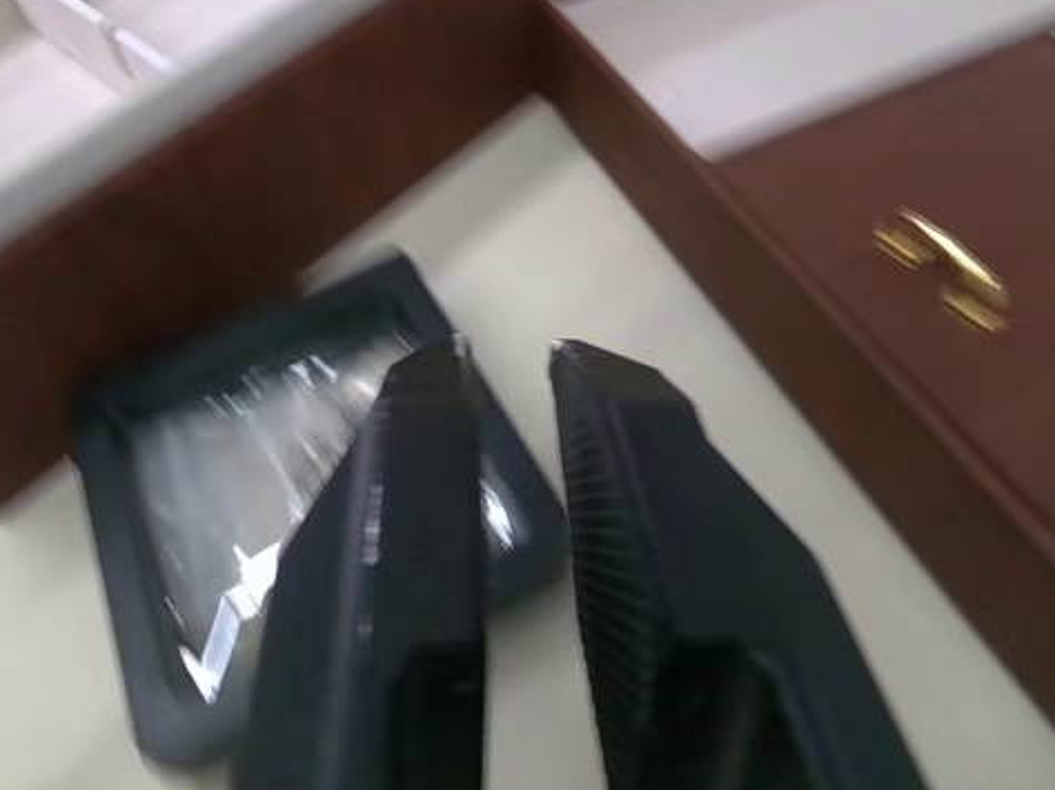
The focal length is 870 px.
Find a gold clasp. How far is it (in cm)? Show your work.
Pixel: (975, 294)
Edge pixels: (893, 221), (1007, 324)
Apparent span = sqrt((1007 - 893)^2 + (324 - 221)^2) = 154 px
Physical span ≈ 2.4 cm
Distance = focal length * physical span / apparent span = 870 * 2.4 / 154 = 13.6 cm
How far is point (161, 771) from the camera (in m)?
0.128
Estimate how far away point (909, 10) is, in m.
0.218
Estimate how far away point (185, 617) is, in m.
0.137
